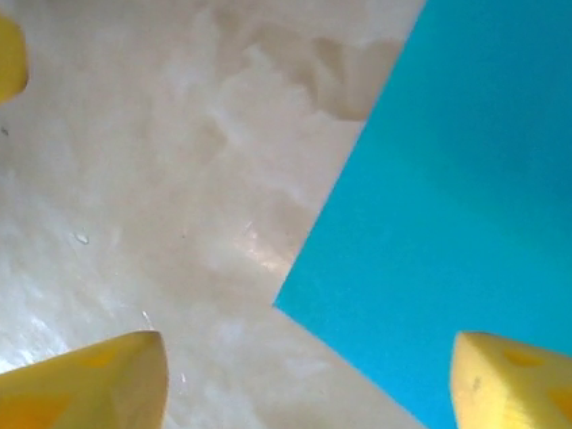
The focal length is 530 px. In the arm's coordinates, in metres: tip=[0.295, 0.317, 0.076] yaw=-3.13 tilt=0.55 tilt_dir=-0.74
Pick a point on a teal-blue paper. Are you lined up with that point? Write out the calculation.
Teal-blue paper: pixel (537, 191)
Where the gripper would land: (402, 261)
Offset right in the picture ≈ 0.036 m
Offset up in the picture ≈ 0.023 m
Picture right, in the arm's axes = (cos(yaw), sin(yaw)) = (cos(-3.13), sin(-3.13)) = (-1.000, -0.012)
Picture up, in the arm's axes = (-sin(yaw), cos(yaw)) = (0.012, -1.000)
Move = offset right × picture right + offset up × picture up = 0.036 × (-1.000, -0.012) + 0.023 × (0.012, -1.000) = (-0.036, -0.023) m
Target = tip + move = (0.295, 0.317) + (-0.036, -0.023) = (0.259, 0.294) m
Length of the move = √((-0.036)² + (-0.023)²) = 0.043 m
Lined up (within 0.02 m)? 0.043 ≥ 0.02, so no
